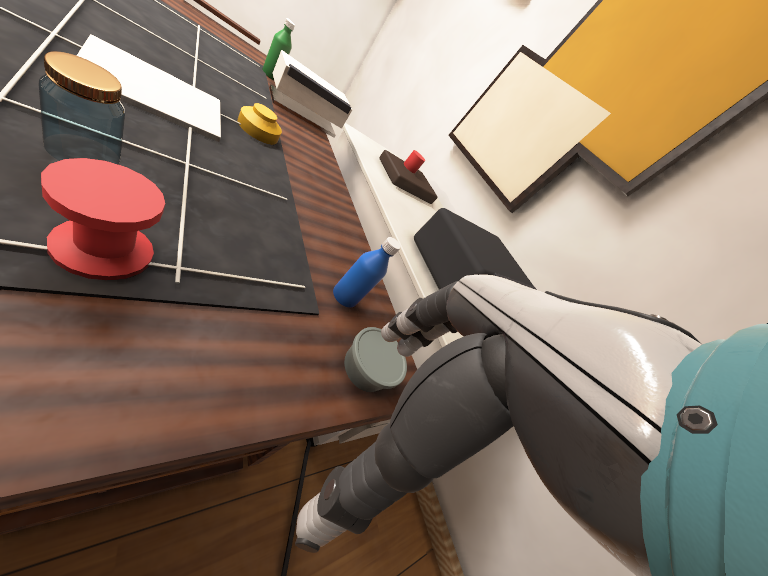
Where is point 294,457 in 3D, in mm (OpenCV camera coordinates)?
(-357, 675, 1128)

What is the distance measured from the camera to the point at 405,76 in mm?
1936

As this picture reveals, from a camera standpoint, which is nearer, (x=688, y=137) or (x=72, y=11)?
(x=72, y=11)

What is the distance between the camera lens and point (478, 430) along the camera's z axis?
78 mm

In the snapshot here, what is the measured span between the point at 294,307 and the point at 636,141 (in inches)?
45.03

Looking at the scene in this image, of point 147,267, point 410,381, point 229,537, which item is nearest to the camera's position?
point 410,381

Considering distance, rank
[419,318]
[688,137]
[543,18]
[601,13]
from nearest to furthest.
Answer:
[419,318]
[688,137]
[601,13]
[543,18]

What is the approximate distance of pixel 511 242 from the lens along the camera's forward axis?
4.009ft

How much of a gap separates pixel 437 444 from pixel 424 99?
208.7 centimetres

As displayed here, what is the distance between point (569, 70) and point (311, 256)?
1.240 meters

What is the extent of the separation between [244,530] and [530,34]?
7.443ft

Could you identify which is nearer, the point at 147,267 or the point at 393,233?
the point at 147,267

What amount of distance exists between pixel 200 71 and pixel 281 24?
6.295 feet

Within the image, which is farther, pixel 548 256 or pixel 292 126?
pixel 548 256

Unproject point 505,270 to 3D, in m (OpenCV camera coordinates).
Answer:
(0.377, -0.054, 0.879)

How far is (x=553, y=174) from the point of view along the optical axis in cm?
107.4

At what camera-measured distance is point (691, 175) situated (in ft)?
2.762

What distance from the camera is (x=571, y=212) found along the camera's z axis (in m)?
1.066

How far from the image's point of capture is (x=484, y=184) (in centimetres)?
136.1

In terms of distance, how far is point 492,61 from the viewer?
1.424m

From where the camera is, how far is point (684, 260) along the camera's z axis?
0.828 meters

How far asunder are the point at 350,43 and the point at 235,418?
9.425 ft

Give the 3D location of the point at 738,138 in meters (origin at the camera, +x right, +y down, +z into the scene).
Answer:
(0.981, -0.414, 0.783)
